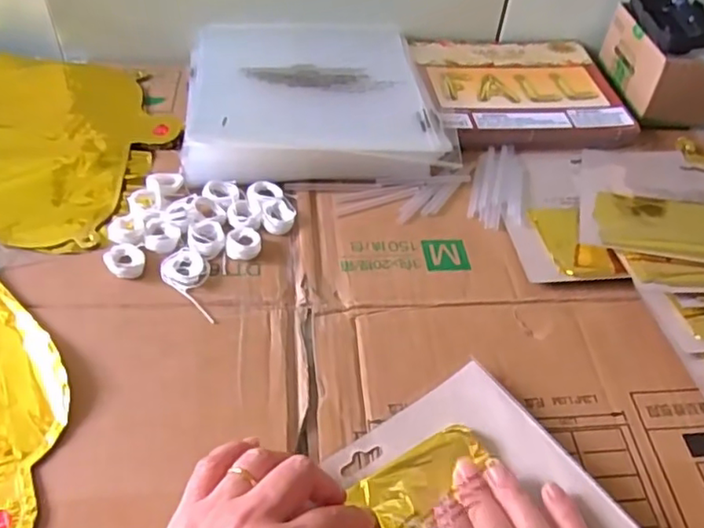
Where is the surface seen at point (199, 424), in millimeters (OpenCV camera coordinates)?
(-91, 95, 373)

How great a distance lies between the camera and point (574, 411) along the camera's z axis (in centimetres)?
39.8

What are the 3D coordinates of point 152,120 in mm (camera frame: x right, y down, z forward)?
(-184, -133, 581)

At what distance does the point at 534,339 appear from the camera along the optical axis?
0.433 m

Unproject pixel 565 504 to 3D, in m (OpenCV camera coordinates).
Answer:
(0.111, 0.125, 0.325)

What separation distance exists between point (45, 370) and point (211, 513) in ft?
0.505

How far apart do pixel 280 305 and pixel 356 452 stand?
0.120m

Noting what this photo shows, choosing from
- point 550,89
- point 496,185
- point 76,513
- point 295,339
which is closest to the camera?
point 76,513

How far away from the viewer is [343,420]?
384 millimetres

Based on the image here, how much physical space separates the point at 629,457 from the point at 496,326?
115mm

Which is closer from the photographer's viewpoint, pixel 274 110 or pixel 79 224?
pixel 79 224

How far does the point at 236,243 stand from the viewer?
0.467 meters

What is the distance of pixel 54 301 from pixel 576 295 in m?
0.366

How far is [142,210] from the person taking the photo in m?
0.487

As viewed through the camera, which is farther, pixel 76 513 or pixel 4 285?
pixel 4 285

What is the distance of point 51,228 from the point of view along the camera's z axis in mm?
472

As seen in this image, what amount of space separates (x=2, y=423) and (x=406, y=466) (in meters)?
0.236

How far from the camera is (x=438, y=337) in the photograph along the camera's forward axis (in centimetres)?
42.8

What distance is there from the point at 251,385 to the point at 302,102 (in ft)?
0.942

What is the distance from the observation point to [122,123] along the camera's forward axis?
574 mm

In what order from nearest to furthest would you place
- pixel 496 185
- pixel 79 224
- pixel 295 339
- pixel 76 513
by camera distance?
pixel 76 513 → pixel 295 339 → pixel 79 224 → pixel 496 185

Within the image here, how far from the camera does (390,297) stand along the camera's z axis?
44.8cm

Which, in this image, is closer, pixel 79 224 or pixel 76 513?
pixel 76 513
